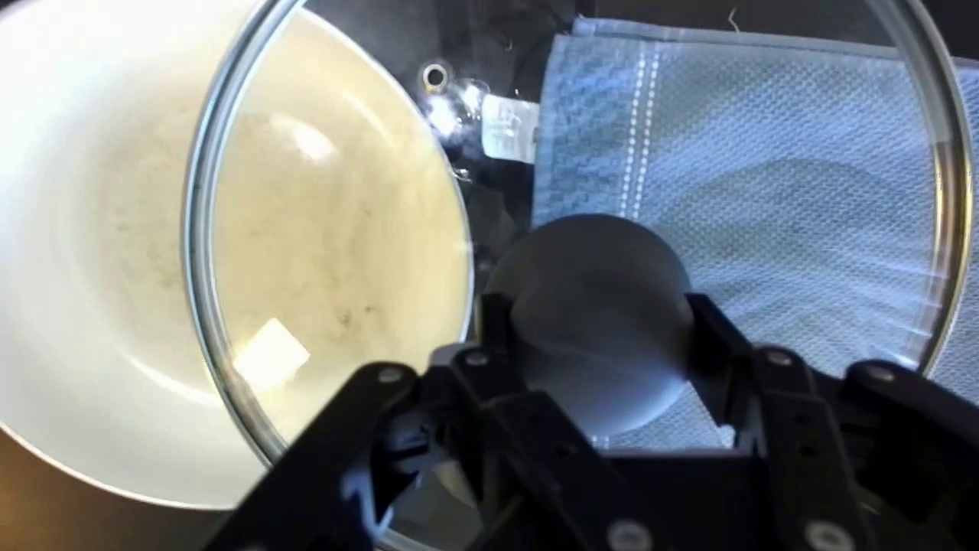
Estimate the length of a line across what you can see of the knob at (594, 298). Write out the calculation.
Physical span ~ 6.2 cm
Edges: (561, 218), (645, 423)
Span in the image = sqrt((645 - 561)**2 + (423 - 218)**2) = 222 px
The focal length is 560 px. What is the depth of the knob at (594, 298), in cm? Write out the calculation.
Distance from the camera = focal length * physical span / span in the image = 560 * 6.2 / 222 = 15.6 cm
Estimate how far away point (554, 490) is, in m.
0.079
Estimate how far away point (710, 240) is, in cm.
35.5
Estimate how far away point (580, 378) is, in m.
0.147
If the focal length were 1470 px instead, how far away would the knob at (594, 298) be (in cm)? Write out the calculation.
Distance from the camera = focal length * physical span / span in the image = 1470 * 6.2 / 222 = 41.1 cm
